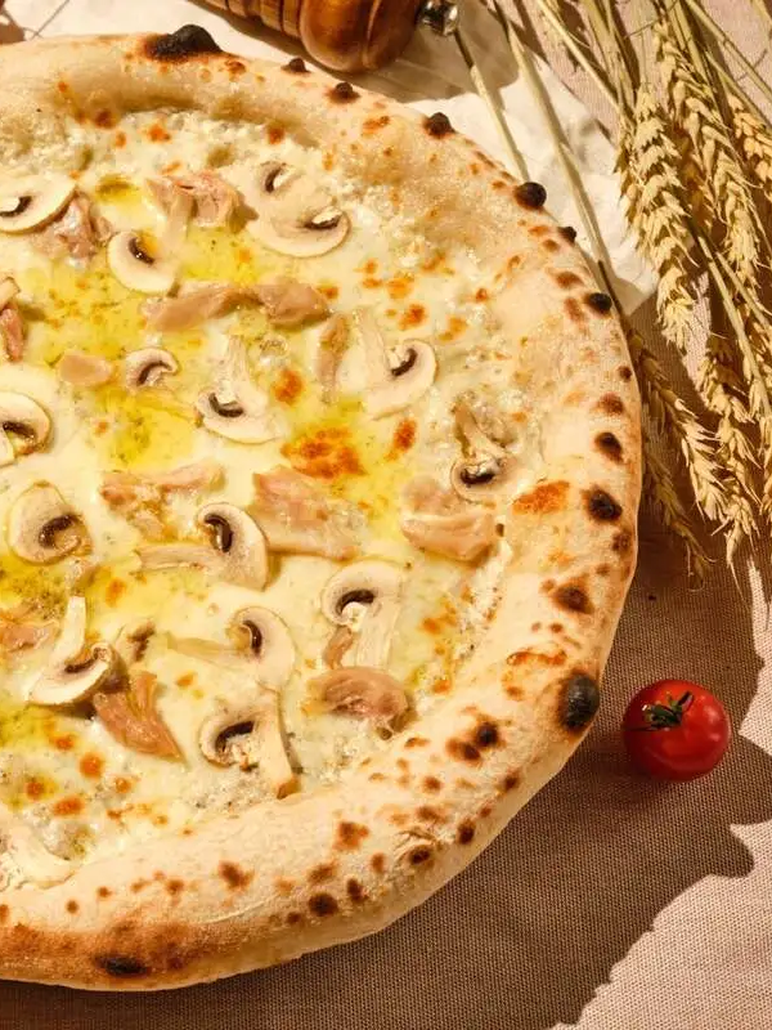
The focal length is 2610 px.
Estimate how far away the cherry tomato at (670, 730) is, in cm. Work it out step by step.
Endpoints: (621, 730), (732, 730)
Real size ≈ 3.0 cm
Size in the image = 732 - 621 = 111 px
Depth = focal length · real size / size in the image = 2610 · 3.0 / 111 = 70.5 cm
